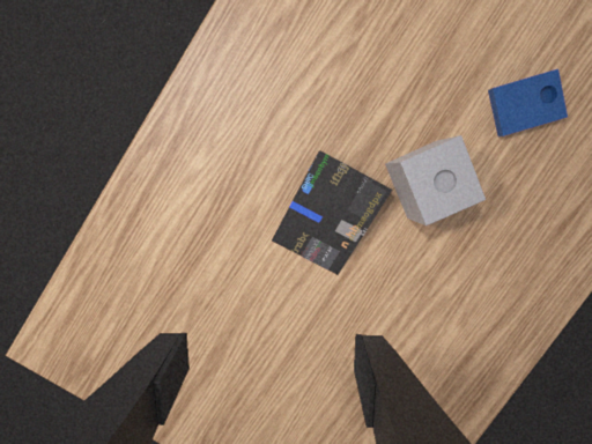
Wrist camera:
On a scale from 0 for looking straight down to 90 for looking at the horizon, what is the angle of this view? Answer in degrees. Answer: around 7 degrees
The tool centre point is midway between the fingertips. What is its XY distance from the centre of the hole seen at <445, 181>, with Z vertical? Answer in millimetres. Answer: around 178 mm
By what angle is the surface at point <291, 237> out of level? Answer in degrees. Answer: around 14 degrees
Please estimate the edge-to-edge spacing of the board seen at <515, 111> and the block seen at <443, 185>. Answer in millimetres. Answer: around 69 mm
